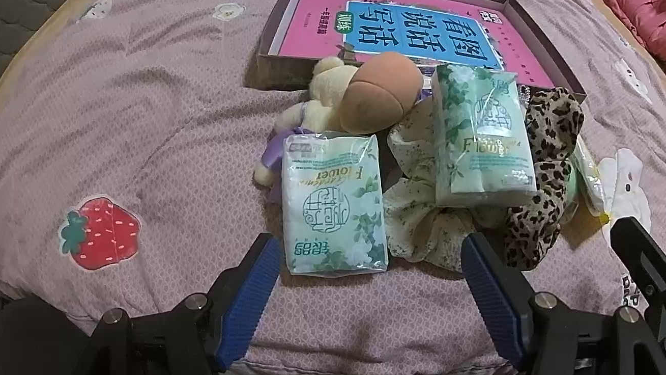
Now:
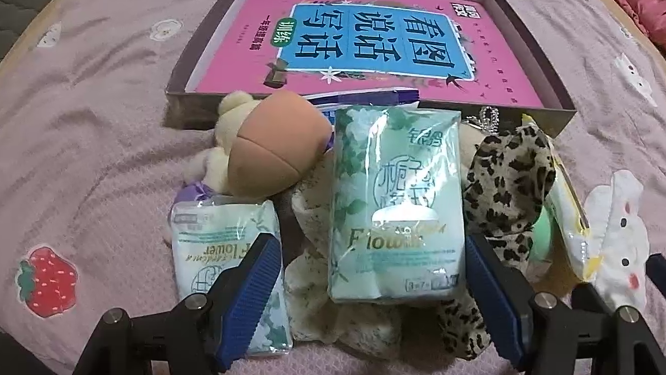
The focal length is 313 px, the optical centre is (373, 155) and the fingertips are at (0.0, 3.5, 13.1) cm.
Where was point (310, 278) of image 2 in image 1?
[410, 197]
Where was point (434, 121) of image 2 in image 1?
[504, 76]
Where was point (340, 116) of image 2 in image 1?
[441, 69]
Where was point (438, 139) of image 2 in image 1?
[506, 89]
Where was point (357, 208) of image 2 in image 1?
[466, 125]
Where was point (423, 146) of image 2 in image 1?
[499, 92]
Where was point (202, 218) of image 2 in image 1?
[316, 147]
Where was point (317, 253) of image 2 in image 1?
[416, 177]
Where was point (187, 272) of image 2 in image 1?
[298, 194]
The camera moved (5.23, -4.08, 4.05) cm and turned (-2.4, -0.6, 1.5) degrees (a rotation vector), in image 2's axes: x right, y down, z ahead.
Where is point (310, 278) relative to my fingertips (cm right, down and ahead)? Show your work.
In image 1: (410, 197)
Lens distortion: small
Without the rotation = (410, 197) rotated by (2.4, 0.6, -1.5) degrees = (414, 183)
Parallax in x = 414 - 310 = 104 px
Pixels from centre = 414 - 373 = 41 px
Depth = (focal length * move right - pixels from centre * move ahead) / parallax = (313 * 5.23 - 41 * 4.05) / 104 = (1636.99 - 166.05) / 104 = 1470.94 / 104 = 14.1 cm
Right of the camera ~ -3.1 cm
Down from the camera ~ 6.0 cm
Offset = (right, down, depth) - fingertips = (-3.1, 6.0, 14.1) - (0.0, 3.5, 13.1) = (-3.1, 2.5, 1.0) cm
If I closed now, would that point be between the fingertips? no
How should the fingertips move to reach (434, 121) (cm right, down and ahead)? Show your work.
In image 1: (504, 76)
Lens distortion: too large to triangulate
Depth by eye ~ 12.6 cm
Right of the camera = (x - centre x) * depth / focal length = (434 - 373) * 12.6 / 313 = 2.5 cm
Down from the camera = (y - centre y) * depth / focal length = (121 - 155) * 12.6 / 313 = -1.4 cm
Offset = (right, down, depth) - fingertips = (2.5, -1.4, 12.6) - (0.0, 3.5, 13.1) = (2.5, -4.9, -0.5) cm
If I closed now, would that point be between the fingertips? no
